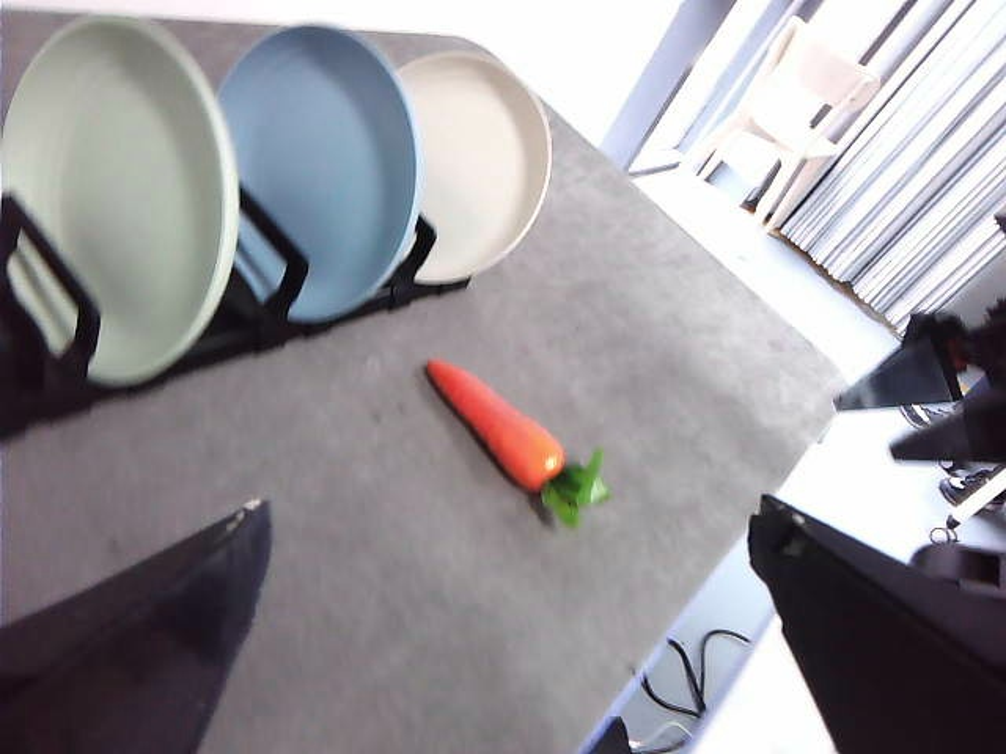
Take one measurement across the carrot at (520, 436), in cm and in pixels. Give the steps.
Physical span ≈ 18.2 cm
Opposite edges: (428, 361), (600, 501)
Apparent span = sqrt((600 - 428)^2 + (501 - 361)^2) = 222 px
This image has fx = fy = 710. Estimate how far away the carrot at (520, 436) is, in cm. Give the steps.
Depth = focal length * physical span / apparent span = 710 * 18.2 / 222 = 58.2 cm
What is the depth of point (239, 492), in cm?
44.9
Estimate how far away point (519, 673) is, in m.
0.451
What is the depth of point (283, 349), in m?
0.545
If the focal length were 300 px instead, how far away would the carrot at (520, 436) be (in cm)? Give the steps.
Depth = focal length * physical span / apparent span = 300 * 18.2 / 222 = 24.6 cm
